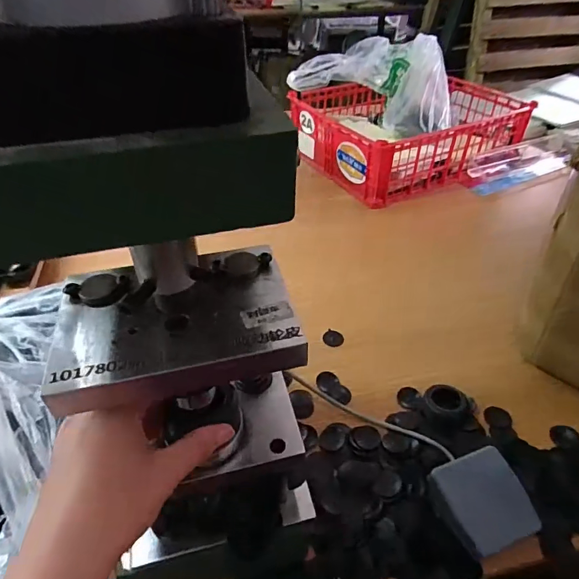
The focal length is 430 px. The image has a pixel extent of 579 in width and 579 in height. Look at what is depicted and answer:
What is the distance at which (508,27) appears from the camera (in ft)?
5.61

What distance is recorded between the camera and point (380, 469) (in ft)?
1.49

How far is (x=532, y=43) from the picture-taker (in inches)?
69.85

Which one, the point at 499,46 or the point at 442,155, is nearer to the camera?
the point at 442,155

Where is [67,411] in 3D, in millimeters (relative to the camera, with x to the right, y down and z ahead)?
(-112, 62, 218)

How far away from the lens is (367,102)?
1075 mm

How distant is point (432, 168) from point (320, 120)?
0.26 meters

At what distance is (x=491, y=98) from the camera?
1.00 metres

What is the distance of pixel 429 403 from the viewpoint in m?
0.51

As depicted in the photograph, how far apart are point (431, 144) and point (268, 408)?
0.68 metres

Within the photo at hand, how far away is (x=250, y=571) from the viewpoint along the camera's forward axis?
1.209 feet

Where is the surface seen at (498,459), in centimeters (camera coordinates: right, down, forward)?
(20.5, 16.7, 42.6)

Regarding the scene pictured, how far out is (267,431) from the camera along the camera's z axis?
1.072ft

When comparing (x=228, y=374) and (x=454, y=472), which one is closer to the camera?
(x=228, y=374)

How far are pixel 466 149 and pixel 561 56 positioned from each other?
1.36 meters

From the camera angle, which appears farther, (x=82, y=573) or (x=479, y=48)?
(x=479, y=48)

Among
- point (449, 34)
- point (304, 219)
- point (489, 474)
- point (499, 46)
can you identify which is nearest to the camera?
point (489, 474)

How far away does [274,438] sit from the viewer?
12.68 inches

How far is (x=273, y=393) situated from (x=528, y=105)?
90.6cm

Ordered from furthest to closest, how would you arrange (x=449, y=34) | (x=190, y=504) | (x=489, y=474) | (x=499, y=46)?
(x=449, y=34)
(x=499, y=46)
(x=489, y=474)
(x=190, y=504)

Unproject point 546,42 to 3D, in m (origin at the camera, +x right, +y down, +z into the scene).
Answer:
(1.054, -1.016, 1.781)

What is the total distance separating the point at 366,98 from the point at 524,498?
0.94 meters

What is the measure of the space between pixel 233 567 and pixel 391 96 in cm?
91.6
